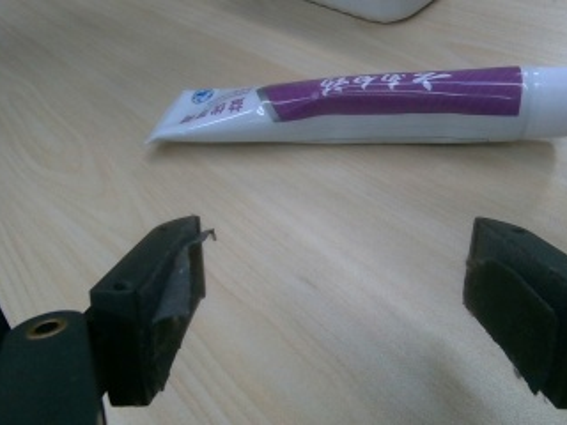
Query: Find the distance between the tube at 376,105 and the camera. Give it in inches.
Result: 6.4
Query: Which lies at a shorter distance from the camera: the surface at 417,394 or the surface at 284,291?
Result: surface at 417,394
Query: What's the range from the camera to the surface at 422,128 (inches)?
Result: 6.4
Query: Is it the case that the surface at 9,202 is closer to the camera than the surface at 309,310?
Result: No.
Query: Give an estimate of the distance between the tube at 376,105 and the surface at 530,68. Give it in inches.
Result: 2.4
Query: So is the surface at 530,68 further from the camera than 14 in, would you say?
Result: No.
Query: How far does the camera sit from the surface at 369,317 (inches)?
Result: 5.5
